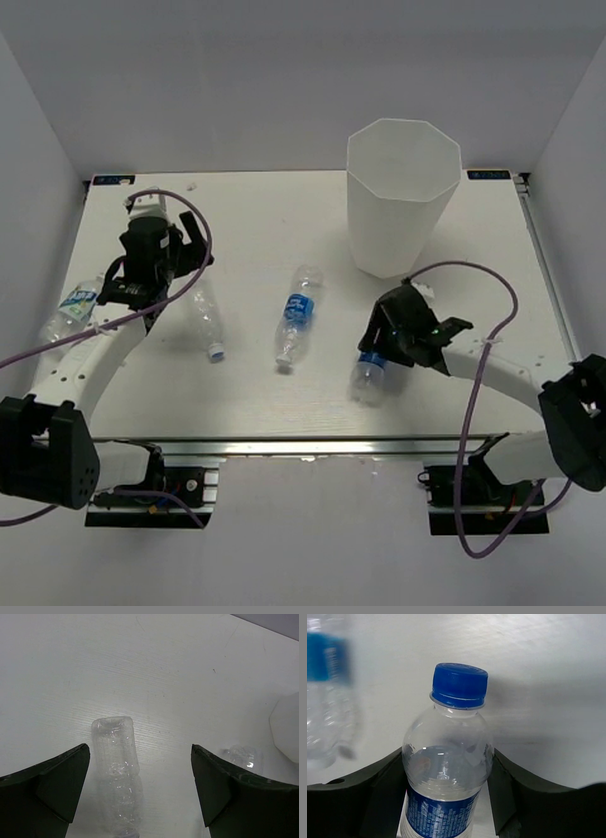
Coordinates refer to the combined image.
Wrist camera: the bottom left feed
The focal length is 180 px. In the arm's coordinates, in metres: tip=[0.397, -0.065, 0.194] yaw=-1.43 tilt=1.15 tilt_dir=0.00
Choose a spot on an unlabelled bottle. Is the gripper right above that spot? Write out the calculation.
Unlabelled bottle: pixel (117, 763)
Where the gripper would land: (113, 761)
Error right in the image ≈ 0.006 m
Error up in the image ≈ -0.004 m
Image right, in the arm's axes = (cos(yaw), sin(yaw)) = (cos(-1.43), sin(-1.43)) = (0.140, -0.990)
Image up, in the arm's axes = (-sin(yaw), cos(yaw)) = (0.990, 0.140)
Move = error right × image right + error up × image up = 0.006 × (0.140, -0.990) + (-0.004) × (0.990, 0.140) = (-0.003, -0.006) m
Goal = tip + move = (0.397, -0.065) + (-0.003, -0.006) = (0.394, -0.071) m
Distance to move = √((-0.003)² + (-0.006)²) = 0.007 m
Lined up (within 0.02 m)? 0.007 < 0.02, so yes
